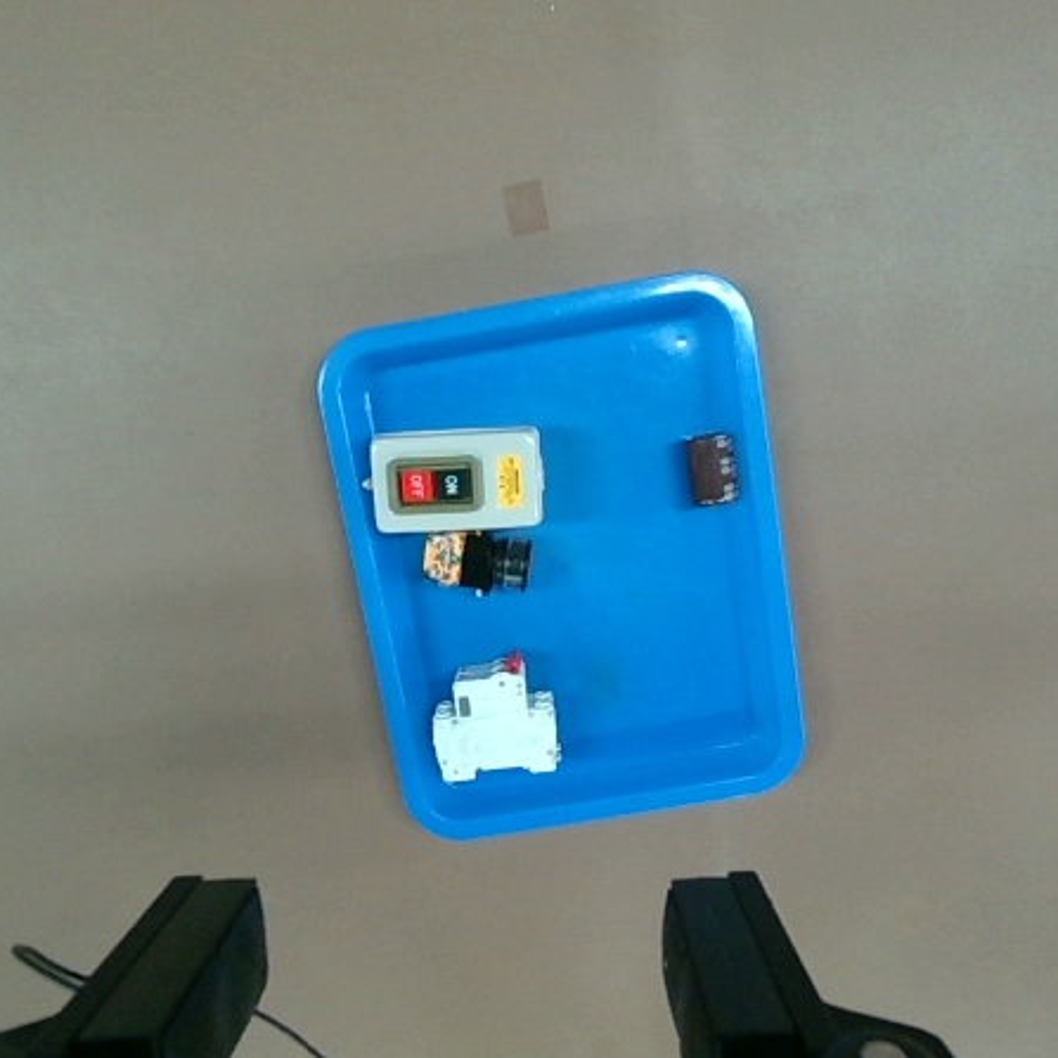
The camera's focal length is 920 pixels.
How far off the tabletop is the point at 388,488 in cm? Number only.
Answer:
5.7
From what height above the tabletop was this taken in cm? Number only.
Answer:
58.9
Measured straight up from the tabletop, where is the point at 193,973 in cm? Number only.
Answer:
45.6
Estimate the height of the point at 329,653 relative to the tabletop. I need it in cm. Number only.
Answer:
0.0
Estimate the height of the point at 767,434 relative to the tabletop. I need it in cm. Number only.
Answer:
2.7
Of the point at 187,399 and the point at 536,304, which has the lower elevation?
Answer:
point at 187,399
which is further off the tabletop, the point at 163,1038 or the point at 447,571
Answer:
point at 163,1038
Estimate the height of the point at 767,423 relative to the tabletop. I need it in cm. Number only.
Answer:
2.6
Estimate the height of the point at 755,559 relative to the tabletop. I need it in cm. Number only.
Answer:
2.3
